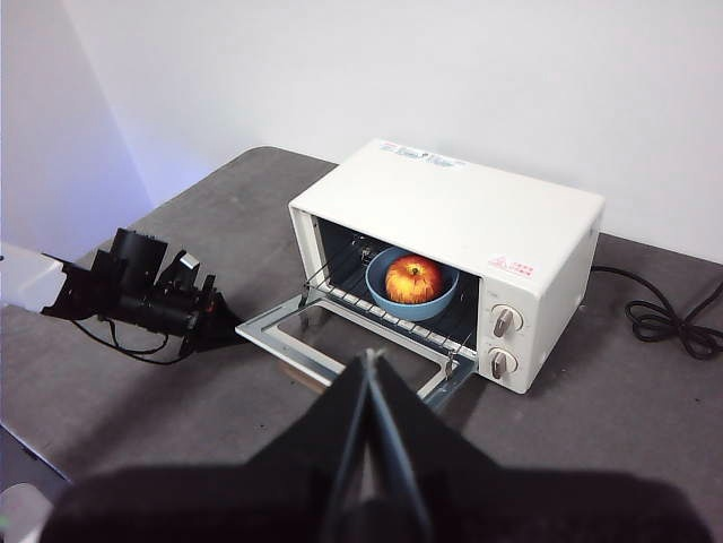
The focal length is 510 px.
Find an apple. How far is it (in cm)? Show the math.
Location: (412, 282)
Edge pixels: (385, 279), (442, 279)
Apparent size = 442 − 385 = 57 px
Physical size ≈ 7.3 cm
Depth = focal length × physical size / apparent size = 510 × 7.3 / 57 = 65.3 cm
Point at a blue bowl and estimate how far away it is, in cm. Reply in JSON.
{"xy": [410, 311], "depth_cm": 64.1}
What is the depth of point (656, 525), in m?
0.053
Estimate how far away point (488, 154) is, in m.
0.934
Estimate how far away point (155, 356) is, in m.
0.780
